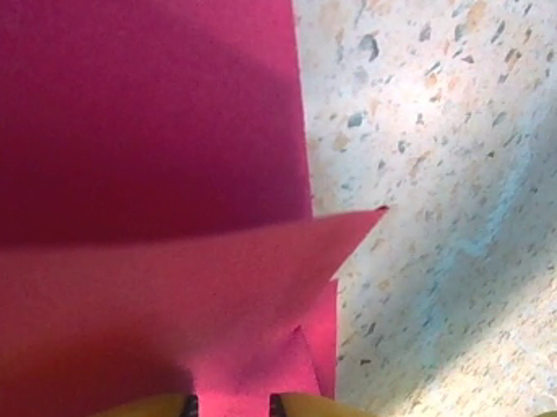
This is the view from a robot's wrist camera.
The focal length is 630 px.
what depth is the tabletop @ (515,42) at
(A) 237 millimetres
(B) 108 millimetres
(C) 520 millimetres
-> B
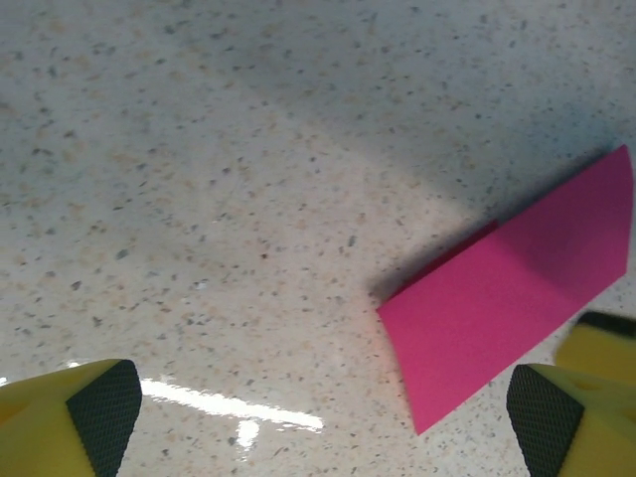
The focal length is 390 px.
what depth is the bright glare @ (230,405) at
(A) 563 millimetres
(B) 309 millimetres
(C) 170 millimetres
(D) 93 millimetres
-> C
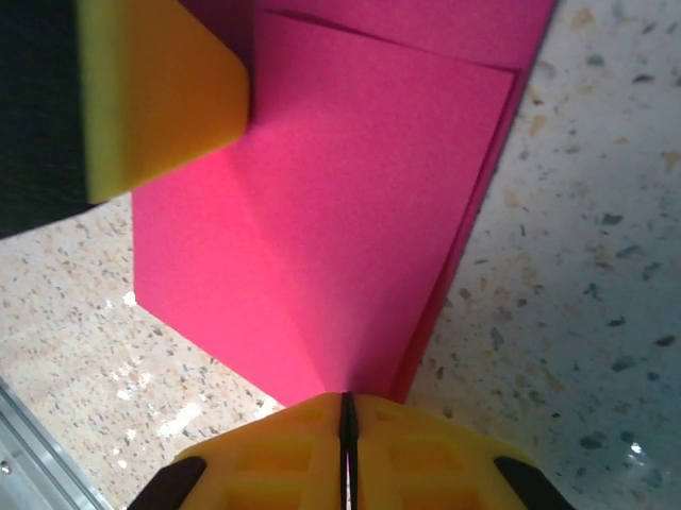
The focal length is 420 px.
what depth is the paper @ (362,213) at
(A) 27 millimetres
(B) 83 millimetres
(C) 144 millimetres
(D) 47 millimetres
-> B
